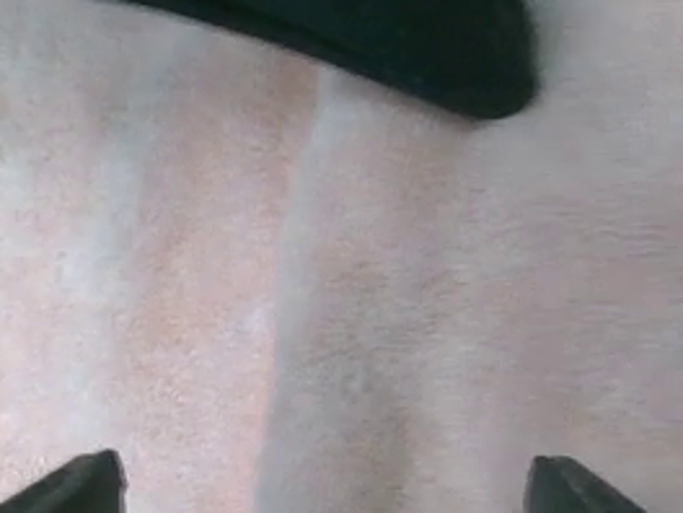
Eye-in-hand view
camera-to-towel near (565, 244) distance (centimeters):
19
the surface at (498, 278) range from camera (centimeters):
19
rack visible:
no
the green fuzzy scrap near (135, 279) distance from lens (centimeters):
can't see any green fuzzy scrap
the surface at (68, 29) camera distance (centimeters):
25
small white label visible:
no
